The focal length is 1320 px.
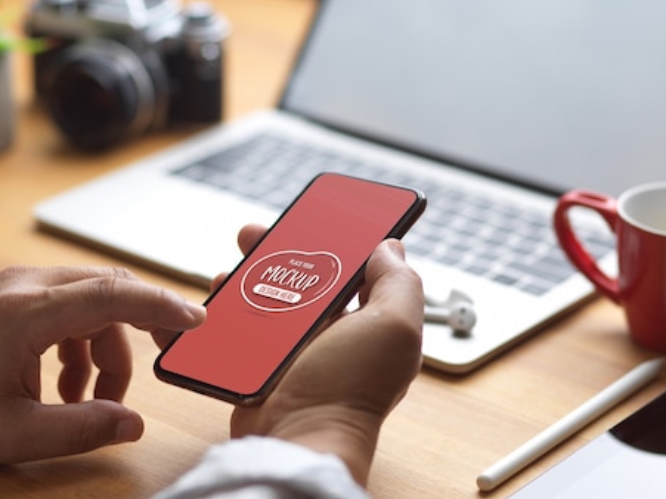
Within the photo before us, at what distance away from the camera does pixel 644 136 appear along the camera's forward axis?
1.02 m

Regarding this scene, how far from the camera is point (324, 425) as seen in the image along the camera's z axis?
66 centimetres

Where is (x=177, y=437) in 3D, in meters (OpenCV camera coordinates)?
(-0.09, 0.11, 0.76)

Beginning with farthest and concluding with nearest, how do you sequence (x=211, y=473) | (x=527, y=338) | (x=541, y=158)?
(x=541, y=158)
(x=527, y=338)
(x=211, y=473)

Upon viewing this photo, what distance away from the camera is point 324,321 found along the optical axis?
2.35ft

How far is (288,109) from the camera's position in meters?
1.18

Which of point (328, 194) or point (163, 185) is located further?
point (163, 185)

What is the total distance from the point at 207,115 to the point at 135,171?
13cm

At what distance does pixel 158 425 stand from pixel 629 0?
537 millimetres

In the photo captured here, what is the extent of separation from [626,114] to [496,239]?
158mm

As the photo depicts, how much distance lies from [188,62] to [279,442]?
0.63 m

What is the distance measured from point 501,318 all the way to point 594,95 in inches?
10.2

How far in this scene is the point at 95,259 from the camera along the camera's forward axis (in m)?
0.97

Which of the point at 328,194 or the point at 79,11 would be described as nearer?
the point at 328,194

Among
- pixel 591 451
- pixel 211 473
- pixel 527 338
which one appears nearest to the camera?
pixel 211 473

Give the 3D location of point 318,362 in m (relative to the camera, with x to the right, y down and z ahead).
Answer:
(-0.01, 0.06, 0.68)

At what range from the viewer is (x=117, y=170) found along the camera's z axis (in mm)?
1106

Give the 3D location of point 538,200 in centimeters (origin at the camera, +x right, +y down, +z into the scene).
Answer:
(16, -4, 104)

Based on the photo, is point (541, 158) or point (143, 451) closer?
point (143, 451)

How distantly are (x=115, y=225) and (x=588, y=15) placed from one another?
1.37 ft

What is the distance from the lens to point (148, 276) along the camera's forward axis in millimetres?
947

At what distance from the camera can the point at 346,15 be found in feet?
3.89

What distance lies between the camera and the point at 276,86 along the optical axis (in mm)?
1304
